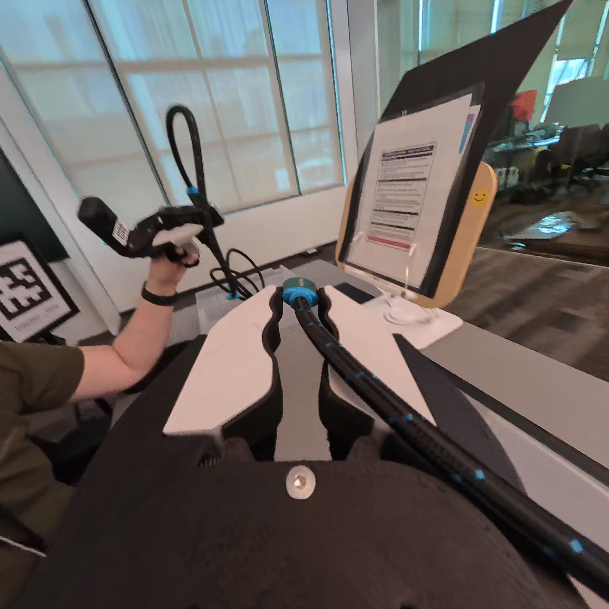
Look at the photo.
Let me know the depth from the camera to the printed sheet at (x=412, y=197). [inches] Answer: Approximately 18.2 in
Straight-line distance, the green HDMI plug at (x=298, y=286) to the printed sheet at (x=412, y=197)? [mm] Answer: Approximately 427 mm
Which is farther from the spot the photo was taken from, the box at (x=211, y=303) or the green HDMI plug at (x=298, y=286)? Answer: The box
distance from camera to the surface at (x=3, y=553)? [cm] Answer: Approximately 31.9 cm
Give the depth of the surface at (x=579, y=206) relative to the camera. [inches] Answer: Approximately 129.4 in
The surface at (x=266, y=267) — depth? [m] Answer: Approximately 3.382 m
